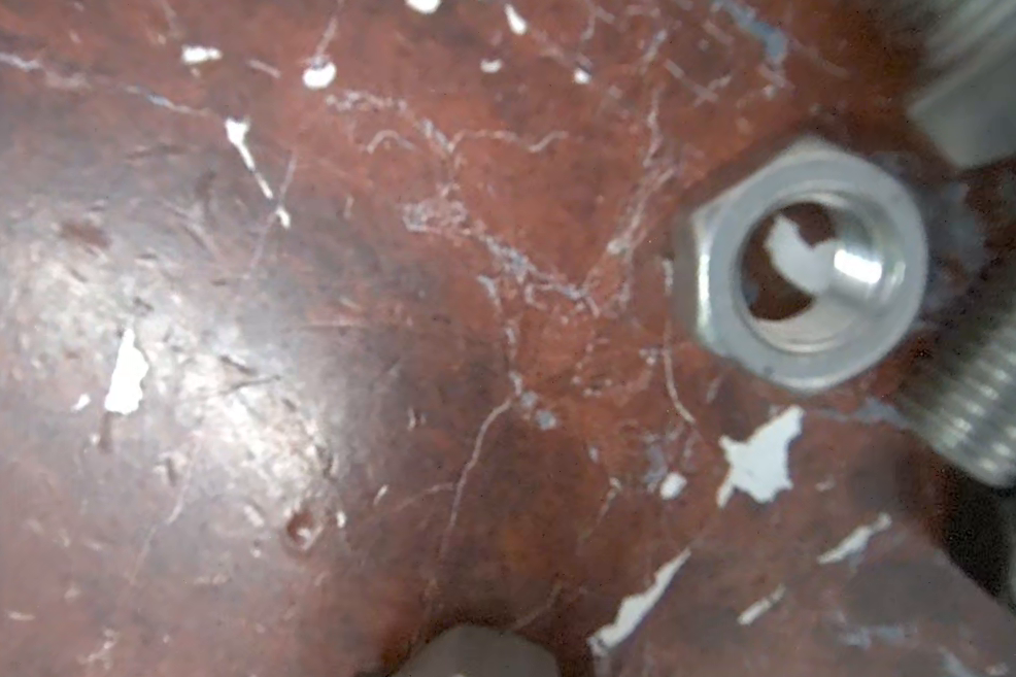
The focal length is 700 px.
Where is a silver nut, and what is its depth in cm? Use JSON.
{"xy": [850, 274], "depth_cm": 7.7}
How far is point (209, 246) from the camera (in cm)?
8.8
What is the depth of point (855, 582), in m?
0.093
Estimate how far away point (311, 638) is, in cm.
9.8
